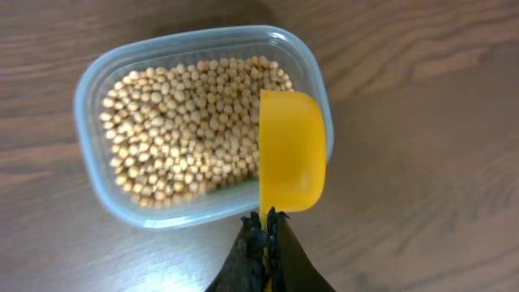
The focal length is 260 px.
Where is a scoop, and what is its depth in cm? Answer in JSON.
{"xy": [293, 141], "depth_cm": 9.8}
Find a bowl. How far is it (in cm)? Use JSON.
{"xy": [238, 41], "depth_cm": 18.4}
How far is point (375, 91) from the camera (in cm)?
28.4
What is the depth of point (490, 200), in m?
0.315
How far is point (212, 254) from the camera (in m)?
0.240
